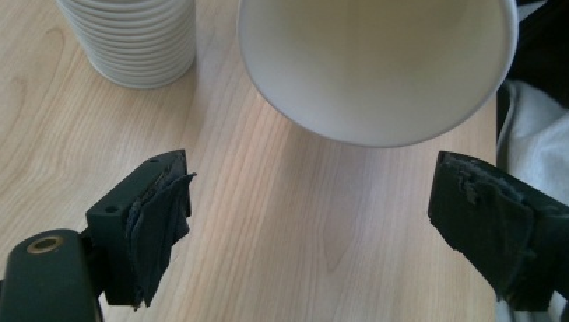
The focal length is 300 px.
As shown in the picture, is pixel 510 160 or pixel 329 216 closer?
pixel 329 216

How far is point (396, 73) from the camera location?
0.398 feet

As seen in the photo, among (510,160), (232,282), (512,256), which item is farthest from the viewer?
(510,160)

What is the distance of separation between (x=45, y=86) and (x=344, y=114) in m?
0.189

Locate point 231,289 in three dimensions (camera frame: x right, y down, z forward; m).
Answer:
(-0.031, 0.076, 0.178)

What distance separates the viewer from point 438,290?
0.684ft

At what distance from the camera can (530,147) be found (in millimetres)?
256

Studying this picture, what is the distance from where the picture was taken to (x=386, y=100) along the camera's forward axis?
12.2 cm

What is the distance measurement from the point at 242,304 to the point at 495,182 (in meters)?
0.149

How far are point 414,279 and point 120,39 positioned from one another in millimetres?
232

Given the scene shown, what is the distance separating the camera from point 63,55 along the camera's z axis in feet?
0.648

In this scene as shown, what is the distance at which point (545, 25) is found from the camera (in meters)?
0.315

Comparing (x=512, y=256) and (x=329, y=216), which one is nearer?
(x=512, y=256)

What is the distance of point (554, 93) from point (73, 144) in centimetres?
44.6

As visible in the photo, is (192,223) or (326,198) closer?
(192,223)

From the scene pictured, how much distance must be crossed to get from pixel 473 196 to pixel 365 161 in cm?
14.6

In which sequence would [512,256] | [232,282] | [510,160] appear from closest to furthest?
1. [512,256]
2. [232,282]
3. [510,160]

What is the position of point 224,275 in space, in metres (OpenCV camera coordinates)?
(-0.036, 0.068, 0.179)

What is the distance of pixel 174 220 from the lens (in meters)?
0.088

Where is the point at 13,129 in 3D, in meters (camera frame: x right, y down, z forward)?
(-0.161, -0.019, 0.176)

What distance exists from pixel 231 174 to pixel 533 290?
16.0 cm

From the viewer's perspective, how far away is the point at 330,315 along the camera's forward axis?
0.186m

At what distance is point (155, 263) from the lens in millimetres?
78
